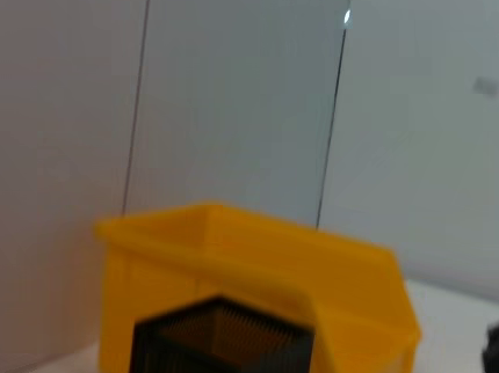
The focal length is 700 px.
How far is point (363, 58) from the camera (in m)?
0.957
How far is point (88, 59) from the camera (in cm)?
54.3
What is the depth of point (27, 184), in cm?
50.9
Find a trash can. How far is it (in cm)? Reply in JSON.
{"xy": [252, 282], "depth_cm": 46.4}
